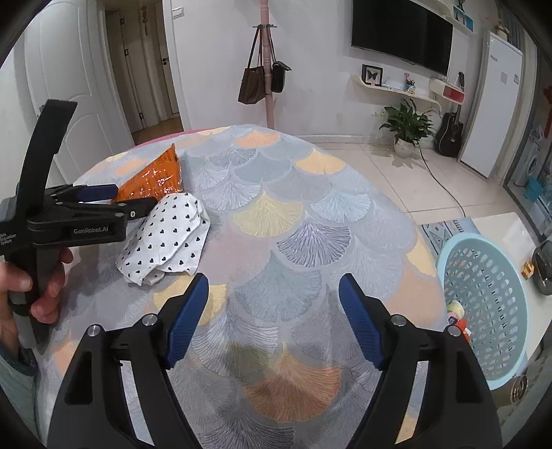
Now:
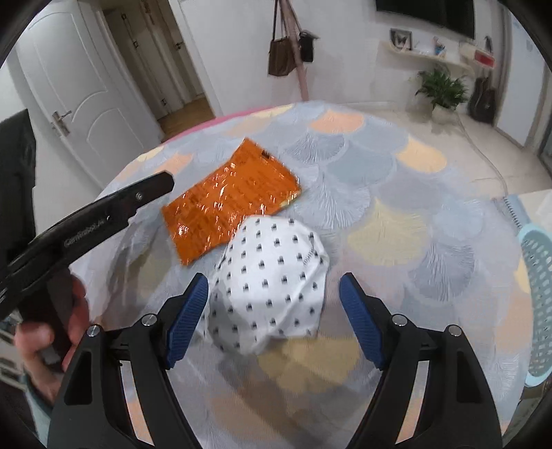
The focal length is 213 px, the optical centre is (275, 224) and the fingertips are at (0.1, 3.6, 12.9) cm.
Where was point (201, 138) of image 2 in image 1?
[157, 147]
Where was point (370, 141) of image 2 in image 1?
[277, 152]
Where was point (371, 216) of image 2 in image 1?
[255, 203]
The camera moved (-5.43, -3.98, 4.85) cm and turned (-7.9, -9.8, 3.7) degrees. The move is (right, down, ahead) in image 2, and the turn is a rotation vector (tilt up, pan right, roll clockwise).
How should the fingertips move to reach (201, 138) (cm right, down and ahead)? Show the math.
Same point in image 1: (157, 147)
Lens distortion: too large to triangulate
Estimated depth ~ 24.7 cm
Right of the camera ~ -9.5 cm
Down from the camera ~ -11.1 cm
Offset = (right, down, depth) - fingertips = (-9.5, -11.1, 24.7) - (0.1, 3.6, 12.9) = (-9.6, -14.7, 11.8) cm
Would the fingertips close on that exact spot? no
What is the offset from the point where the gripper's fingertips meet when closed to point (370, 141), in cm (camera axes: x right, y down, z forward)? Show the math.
Same point in image 1: (277, 152)
Lens distortion: too large to triangulate
Estimated depth ~ 17.7 cm
Right of the camera ~ 9.0 cm
Down from the camera ~ -7.9 cm
Offset = (right, down, depth) - fingertips = (9.0, -7.9, 17.7) - (0.1, 3.6, 12.9) = (8.9, -11.5, 4.8) cm
Would the fingertips close on that exact spot? no
